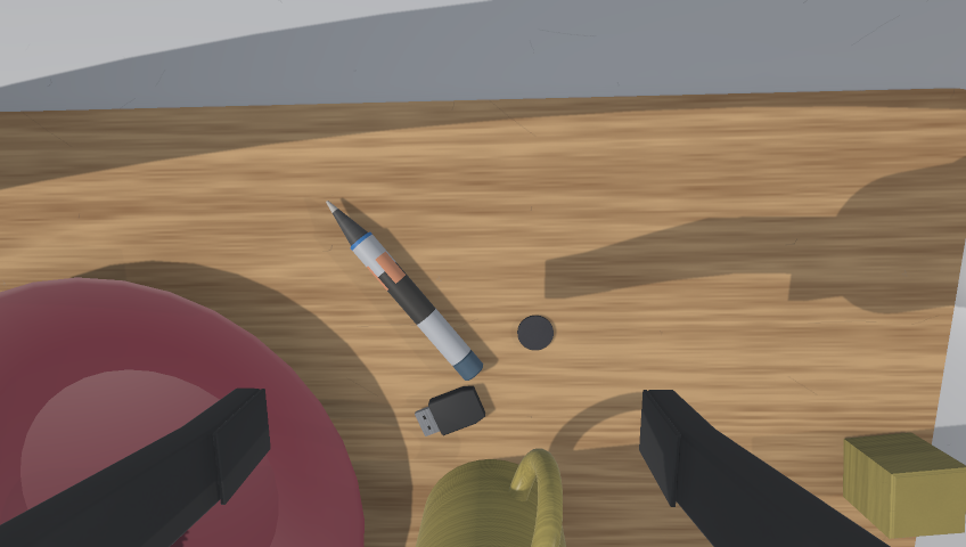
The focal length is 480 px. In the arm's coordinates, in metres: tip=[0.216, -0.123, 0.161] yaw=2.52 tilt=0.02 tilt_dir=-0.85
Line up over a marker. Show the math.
Marker: pixel (409, 296)
Spot straight below the gripper: (474, 314)
Error right in the picture ≈ -0.031 m
Error up in the picture ≈ 0.012 m
Picture right, in the arm's axes = (cos(yaw), sin(yaw)) = (cos(2.52), sin(2.52)) = (-0.813, 0.582)
Picture up, in the arm's axes = (-sin(yaw), cos(yaw)) = (-0.582, -0.813)
Move = error right · picture right + error up · picture up = -0.031 · (-0.813, 0.582) + 0.012 · (-0.582, -0.813) = (0.018, -0.028) m
Goal = tip + move = (0.216, -0.123) + (0.018, -0.028) = (0.234, -0.151) m
Distance to move = √(0.018² + (-0.028)²) = 0.033 m
Lined up before moving (within 0.02 m)? 0.033 ≥ 0.02, so no
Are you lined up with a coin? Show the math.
Coin: pixel (535, 333)
Spot straight below the gripper: (474, 314)
Error right in the picture ≈ 0.031 m
Error up in the picture ≈ -0.009 m
Picture right, in the arm's axes = (cos(yaw), sin(yaw)) = (cos(2.52), sin(2.52)) = (-0.813, 0.582)
Picture up, in the arm's axes = (-sin(yaw), cos(yaw)) = (-0.582, -0.813)
Move = error right · picture right + error up · picture up = 0.031 · (-0.813, 0.582) + (-0.009) · (-0.582, -0.813) = (-0.020, 0.025) m
Goal = tip + move = (0.216, -0.123) + (-0.020, 0.025) = (0.196, -0.098) m
Distance to move = √((-0.020)² + 0.025²) = 0.032 m
Lined up (within 0.02 m)? 0.032 ≥ 0.02, so no
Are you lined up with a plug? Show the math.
Plug: pixel (451, 411)
Spot straight below the gripper: (474, 314)
Error right in the picture ≈ -0.012 m
Error up in the picture ≈ -0.050 m
Picture right, in the arm's axes = (cos(yaw), sin(yaw)) = (cos(2.52), sin(2.52)) = (-0.813, 0.582)
Picture up, in the arm's axes = (-sin(yaw), cos(yaw)) = (-0.582, -0.813)
Move = error right · picture right + error up · picture up = -0.012 · (-0.813, 0.582) + (-0.050) · (-0.582, -0.813) = (0.039, 0.034) m
Goal = tip + move = (0.216, -0.123) + (0.039, 0.034) = (0.255, -0.089) m
Distance to move = √(0.039² + 0.034²) = 0.052 m
Lined up (within 0.02 m)? 0.052 ≥ 0.02, so no
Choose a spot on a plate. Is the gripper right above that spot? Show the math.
Plate: pixel (141, 386)
Spot straight below the gripper: (474, 314)
Error right in the picture ≈ -0.177 m
Error up in the picture ≈ -0.041 m
Picture right, in the arm's axes = (cos(yaw), sin(yaw)) = (cos(2.52), sin(2.52)) = (-0.813, 0.582)
Picture up, in the arm's axes = (-sin(yaw), cos(yaw)) = (-0.582, -0.813)
Move = error right · picture right + error up · picture up = -0.177 · (-0.813, 0.582) + (-0.041) · (-0.582, -0.813) = (0.168, -0.070) m
Goal = tip + move = (0.216, -0.123) + (0.168, -0.070) = (0.384, -0.193) m
Distance to move = √(0.168² + (-0.070)²) = 0.182 m
Lined up (within 0.02 m)? 0.182 ≥ 0.02, so no
